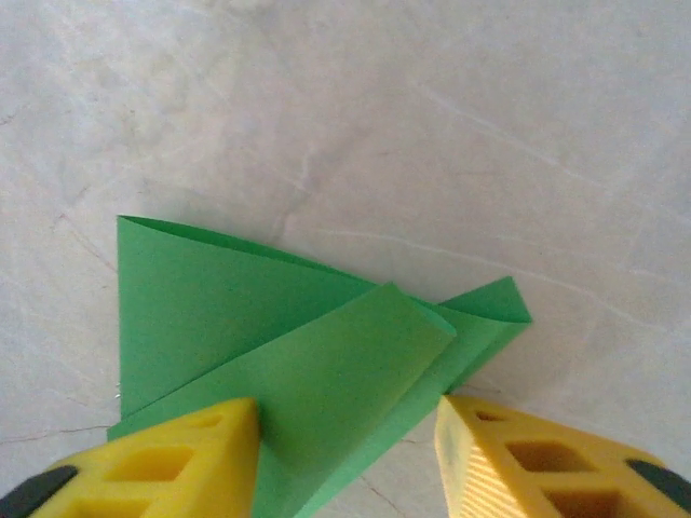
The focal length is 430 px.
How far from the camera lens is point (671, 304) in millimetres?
74

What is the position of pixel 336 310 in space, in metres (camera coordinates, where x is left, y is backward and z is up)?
(0.001, -0.081, -0.010)

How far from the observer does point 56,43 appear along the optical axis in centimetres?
8.6

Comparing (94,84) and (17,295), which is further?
(17,295)

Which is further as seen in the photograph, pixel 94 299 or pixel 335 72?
pixel 94 299

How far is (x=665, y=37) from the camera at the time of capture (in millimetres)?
62

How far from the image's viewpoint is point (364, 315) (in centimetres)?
7.9

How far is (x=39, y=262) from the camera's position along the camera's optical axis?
10.7 centimetres

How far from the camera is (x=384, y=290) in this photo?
0.251 feet

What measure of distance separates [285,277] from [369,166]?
28 millimetres

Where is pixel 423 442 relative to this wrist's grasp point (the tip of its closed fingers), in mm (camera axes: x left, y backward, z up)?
(-18, -4, -7)

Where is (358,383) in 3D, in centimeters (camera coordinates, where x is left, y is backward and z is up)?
(-0.4, -8.3, -2.4)

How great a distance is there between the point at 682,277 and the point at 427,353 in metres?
0.046

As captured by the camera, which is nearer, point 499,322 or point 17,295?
point 499,322

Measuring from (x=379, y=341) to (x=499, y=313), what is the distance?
24 mm

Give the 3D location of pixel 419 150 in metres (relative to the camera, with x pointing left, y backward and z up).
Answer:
(-0.014, -0.076, 0.020)

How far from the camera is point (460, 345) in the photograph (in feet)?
0.268

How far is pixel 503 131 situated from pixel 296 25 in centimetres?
4.0

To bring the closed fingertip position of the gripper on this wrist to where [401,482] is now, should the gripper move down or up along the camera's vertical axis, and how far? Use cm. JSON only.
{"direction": "down", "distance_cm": 1.9}

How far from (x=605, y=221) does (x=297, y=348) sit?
2.42 inches

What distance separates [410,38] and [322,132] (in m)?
0.022

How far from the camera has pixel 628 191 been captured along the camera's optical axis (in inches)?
2.76

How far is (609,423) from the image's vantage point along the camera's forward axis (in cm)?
8.4

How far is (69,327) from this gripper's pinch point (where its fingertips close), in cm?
7.8

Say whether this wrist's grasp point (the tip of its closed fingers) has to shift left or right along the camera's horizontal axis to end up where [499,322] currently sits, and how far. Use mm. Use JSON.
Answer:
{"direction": "right", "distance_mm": 29}
